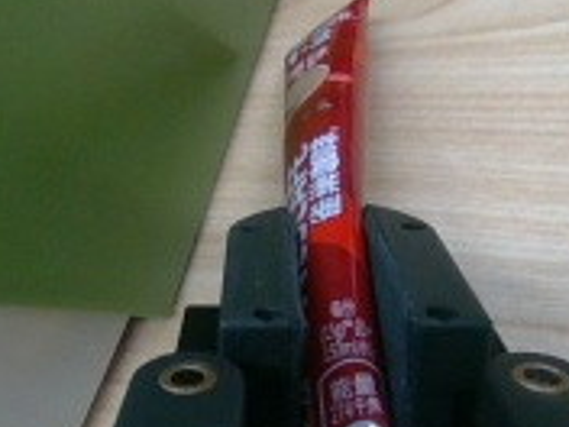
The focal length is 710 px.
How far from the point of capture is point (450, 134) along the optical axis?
164mm

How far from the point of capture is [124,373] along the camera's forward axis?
14.5 centimetres

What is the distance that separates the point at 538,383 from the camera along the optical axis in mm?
72

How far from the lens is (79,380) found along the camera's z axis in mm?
130

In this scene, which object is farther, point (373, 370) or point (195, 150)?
point (195, 150)

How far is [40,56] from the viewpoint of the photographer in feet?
0.343

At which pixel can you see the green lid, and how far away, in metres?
(40, 30), 0.104 metres

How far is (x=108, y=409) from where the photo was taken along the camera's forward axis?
137 millimetres

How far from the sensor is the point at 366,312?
0.311 ft

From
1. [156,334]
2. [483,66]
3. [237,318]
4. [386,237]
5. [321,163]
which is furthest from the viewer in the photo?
[483,66]

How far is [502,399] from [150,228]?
0.286ft

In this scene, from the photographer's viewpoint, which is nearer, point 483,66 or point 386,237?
point 386,237

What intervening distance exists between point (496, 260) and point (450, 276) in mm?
60

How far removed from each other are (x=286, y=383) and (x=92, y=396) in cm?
7.1

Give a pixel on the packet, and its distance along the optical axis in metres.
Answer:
[331, 240], 0.107 metres

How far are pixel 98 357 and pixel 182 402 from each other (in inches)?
2.92

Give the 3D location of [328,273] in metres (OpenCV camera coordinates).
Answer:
(0.006, 0.009, 0.100)

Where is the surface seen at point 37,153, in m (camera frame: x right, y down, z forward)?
(-0.037, -0.009, 0.105)

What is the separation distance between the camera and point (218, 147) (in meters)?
0.170
